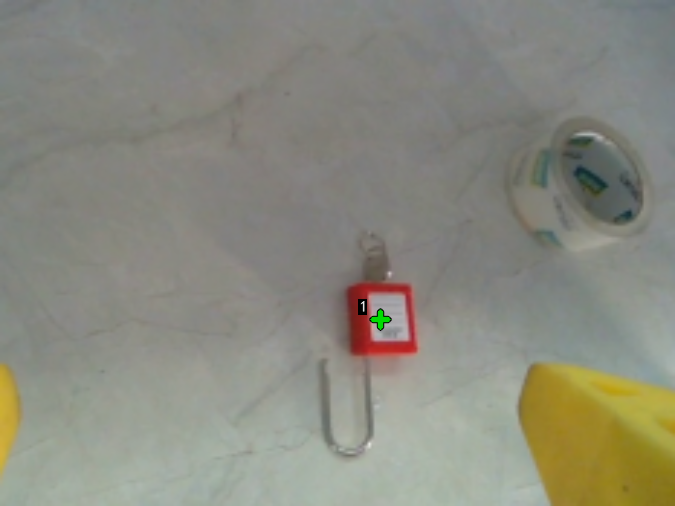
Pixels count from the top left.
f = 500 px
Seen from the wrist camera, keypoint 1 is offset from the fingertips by 7.4 cm right.
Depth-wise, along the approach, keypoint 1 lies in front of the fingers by 18.5 cm.
